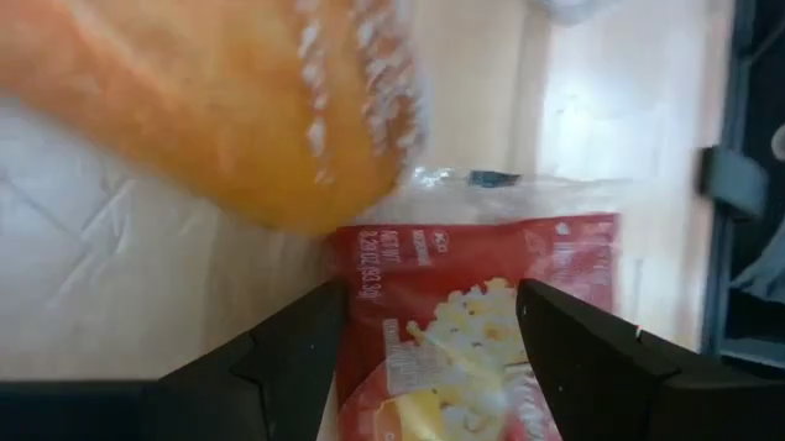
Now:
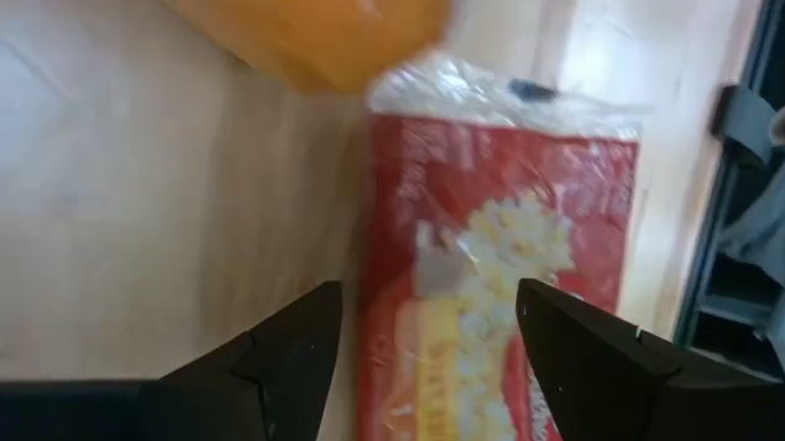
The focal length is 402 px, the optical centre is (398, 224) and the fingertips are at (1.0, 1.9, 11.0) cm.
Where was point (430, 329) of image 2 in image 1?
[412, 424]
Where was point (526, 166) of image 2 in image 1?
[489, 254]
